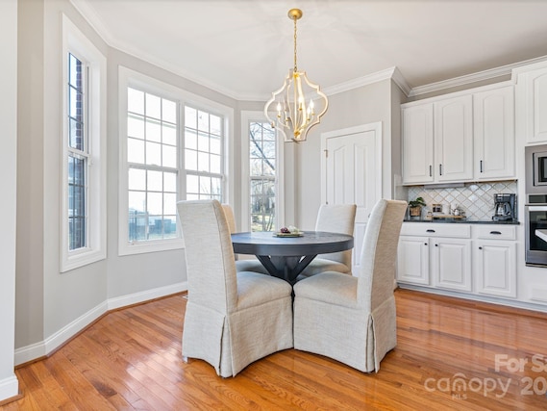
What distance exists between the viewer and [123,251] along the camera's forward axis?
10.8 feet

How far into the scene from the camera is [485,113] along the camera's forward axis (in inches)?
135

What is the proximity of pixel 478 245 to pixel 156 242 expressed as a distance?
356 cm

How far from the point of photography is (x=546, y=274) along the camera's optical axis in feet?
9.54

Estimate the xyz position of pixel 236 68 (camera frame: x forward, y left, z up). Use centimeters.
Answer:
(377, 44, 164)

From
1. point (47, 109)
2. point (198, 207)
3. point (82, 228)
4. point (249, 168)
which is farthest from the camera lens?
point (249, 168)

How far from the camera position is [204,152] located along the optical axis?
13.8 ft

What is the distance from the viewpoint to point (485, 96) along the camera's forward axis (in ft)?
11.3

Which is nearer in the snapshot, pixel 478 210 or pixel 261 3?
pixel 261 3

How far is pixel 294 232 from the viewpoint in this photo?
2526 mm

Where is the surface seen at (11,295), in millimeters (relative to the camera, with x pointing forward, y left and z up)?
(1769, 1433, -495)

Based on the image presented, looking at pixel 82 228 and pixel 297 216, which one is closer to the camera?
pixel 82 228

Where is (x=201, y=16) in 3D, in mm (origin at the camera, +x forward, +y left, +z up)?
(2770, 629, 1659)

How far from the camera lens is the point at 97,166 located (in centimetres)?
300

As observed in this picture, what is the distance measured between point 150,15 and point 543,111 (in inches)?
151

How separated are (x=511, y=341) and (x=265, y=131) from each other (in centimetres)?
379

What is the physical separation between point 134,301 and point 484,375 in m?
3.13

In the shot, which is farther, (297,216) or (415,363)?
(297,216)

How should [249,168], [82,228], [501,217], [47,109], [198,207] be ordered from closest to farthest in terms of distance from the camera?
[198,207]
[47,109]
[82,228]
[501,217]
[249,168]

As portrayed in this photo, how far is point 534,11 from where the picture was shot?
8.43 feet

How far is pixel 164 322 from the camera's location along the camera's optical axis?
2822 mm

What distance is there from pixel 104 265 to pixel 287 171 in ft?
8.79

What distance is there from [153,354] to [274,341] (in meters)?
0.85
